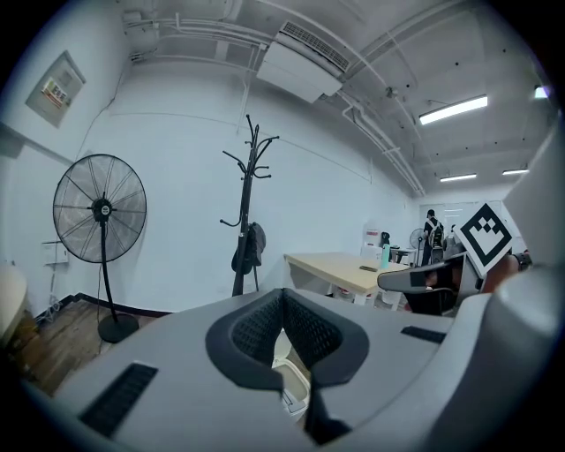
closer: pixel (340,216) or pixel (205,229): pixel (205,229)
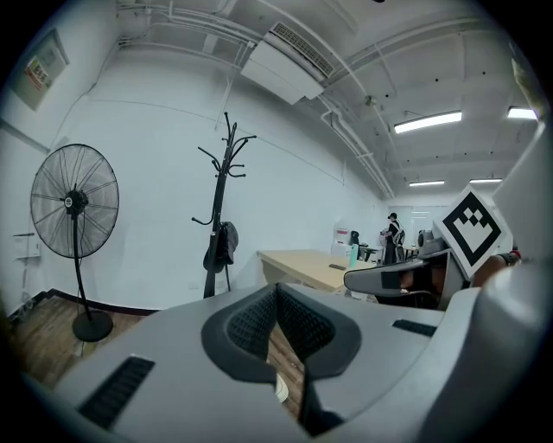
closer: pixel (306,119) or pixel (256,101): pixel (256,101)
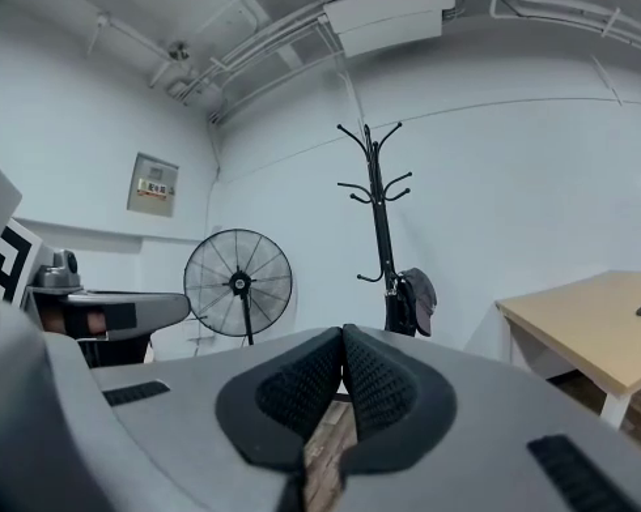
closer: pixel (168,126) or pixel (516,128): pixel (516,128)
